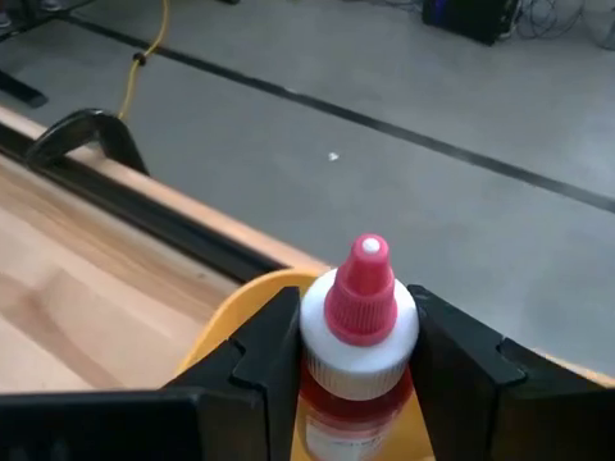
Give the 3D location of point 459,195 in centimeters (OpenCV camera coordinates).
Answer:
(54.0, -12.5, 146.8)

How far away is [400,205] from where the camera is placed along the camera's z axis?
144.3cm

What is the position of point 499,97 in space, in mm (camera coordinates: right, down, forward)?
(865, -599, 1854)

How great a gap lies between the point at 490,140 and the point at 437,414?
1778mm

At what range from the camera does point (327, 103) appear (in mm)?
1846

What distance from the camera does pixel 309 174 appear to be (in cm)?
155.2

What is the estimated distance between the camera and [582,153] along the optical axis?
1.604 m

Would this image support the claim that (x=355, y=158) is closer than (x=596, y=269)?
No

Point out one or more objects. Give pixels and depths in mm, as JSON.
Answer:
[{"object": "red-capped bottle", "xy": [358, 336], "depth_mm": 82}]

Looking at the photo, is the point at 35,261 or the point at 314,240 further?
the point at 314,240

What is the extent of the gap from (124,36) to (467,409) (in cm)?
268.9

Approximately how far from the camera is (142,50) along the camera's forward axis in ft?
7.170

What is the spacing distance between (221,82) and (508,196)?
1.357 metres

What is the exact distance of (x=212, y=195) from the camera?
4.903 ft

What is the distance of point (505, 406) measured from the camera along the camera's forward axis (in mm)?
56

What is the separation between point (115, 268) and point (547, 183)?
1594 millimetres

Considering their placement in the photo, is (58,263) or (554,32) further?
(554,32)

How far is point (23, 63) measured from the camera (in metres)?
2.122
